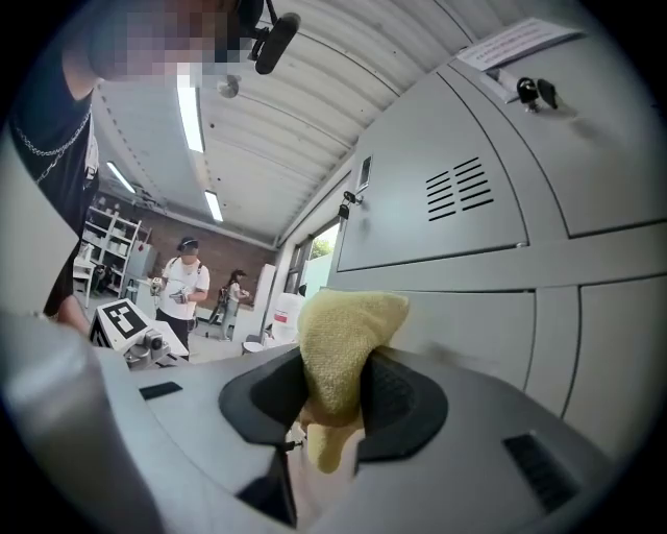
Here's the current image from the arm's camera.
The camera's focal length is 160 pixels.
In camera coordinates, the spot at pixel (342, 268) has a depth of 0.3 m.
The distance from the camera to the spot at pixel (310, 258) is 3.1 m.
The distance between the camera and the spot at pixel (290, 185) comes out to 2.3 m.
